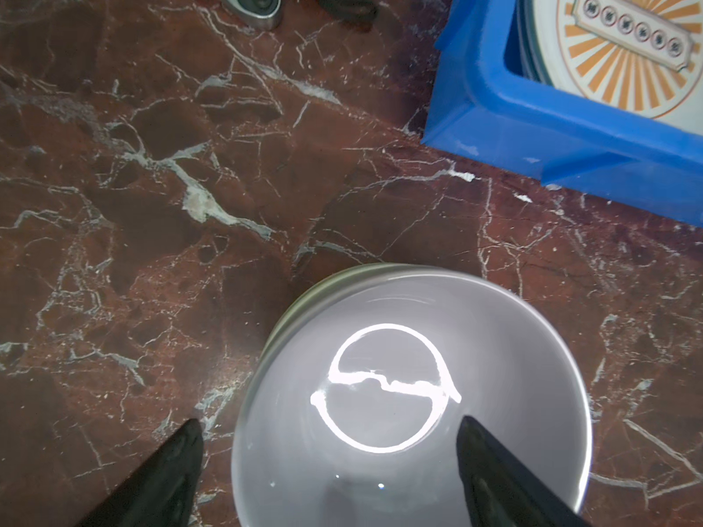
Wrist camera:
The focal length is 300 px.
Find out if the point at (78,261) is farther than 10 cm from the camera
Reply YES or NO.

YES

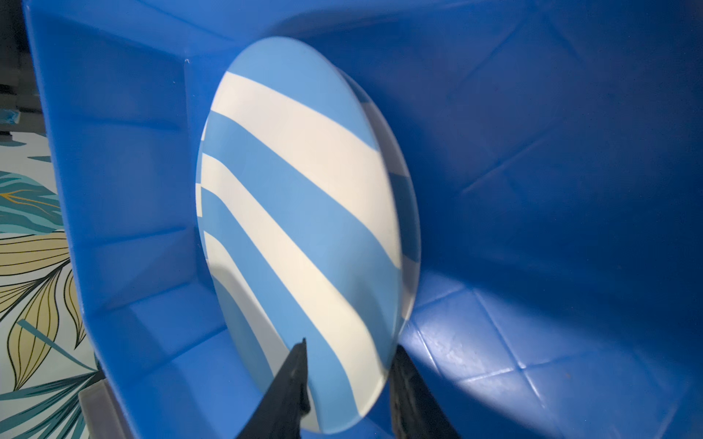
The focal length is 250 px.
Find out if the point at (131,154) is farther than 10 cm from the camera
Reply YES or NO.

YES

